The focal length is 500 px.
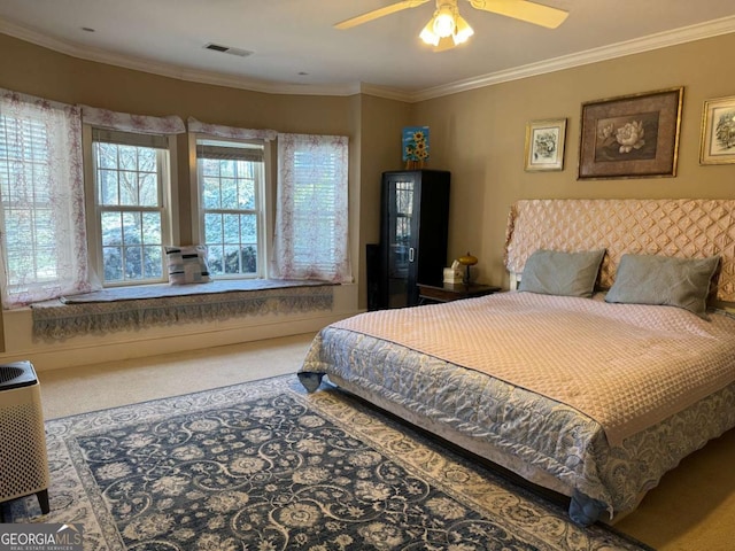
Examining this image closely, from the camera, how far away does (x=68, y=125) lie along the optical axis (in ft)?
13.6

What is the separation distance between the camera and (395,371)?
2.84 meters

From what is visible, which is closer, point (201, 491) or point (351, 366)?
point (201, 491)

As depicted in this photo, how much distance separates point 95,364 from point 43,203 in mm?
1367

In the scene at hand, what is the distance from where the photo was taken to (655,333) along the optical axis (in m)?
2.98

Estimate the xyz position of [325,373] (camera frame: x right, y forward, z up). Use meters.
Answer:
(-0.29, 3.45, -0.68)

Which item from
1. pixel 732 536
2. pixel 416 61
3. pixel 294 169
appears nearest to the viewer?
pixel 732 536

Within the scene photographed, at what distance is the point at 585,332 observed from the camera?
9.82ft

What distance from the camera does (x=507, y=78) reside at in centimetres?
469

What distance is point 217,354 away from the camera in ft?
14.8

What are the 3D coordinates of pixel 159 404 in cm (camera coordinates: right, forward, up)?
(-138, 330, -85)

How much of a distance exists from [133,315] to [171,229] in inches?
39.8

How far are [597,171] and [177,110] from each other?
3873mm

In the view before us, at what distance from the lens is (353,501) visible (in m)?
2.24

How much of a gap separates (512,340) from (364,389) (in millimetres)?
949

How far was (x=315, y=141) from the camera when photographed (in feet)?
17.7

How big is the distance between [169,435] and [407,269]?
9.82 feet

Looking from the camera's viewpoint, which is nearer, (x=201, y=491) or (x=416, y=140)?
(x=201, y=491)

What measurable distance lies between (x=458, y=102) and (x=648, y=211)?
2.26 metres

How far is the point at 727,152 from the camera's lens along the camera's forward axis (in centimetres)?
342

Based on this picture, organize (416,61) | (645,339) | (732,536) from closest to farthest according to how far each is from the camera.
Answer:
(732,536) → (645,339) → (416,61)

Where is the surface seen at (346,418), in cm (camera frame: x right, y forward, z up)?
(-13, 312, -89)
